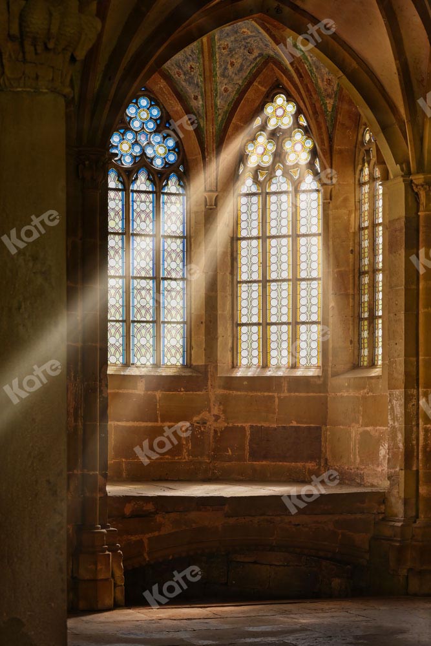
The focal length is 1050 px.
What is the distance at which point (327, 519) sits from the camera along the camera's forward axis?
12875 mm

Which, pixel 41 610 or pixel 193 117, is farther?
pixel 193 117

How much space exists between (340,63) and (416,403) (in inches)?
165

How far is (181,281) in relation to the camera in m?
15.6

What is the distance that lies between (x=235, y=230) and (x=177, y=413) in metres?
2.92

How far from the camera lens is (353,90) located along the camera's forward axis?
500 inches

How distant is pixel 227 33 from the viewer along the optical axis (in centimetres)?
1498

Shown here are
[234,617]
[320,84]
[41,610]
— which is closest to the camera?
[41,610]

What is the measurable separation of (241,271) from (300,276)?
3.07ft

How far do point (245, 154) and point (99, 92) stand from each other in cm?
480

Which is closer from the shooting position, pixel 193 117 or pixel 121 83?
pixel 121 83

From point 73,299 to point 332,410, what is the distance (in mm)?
4912

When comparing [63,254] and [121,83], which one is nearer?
[63,254]

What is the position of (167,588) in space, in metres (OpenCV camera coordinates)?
(-0.59, 3.22, 12.70)

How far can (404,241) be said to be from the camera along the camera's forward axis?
40.7 feet

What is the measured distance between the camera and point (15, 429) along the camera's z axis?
18.3 ft

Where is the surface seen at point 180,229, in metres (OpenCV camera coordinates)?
(-0.53, -1.42, 15.75)

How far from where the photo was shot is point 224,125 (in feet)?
51.7

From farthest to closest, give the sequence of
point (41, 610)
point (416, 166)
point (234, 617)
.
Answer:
point (416, 166) → point (234, 617) → point (41, 610)

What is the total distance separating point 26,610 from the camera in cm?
548

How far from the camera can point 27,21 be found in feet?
18.4

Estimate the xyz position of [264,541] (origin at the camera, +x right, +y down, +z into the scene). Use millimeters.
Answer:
(607, 2703, 12914)

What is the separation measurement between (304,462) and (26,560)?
9590 millimetres
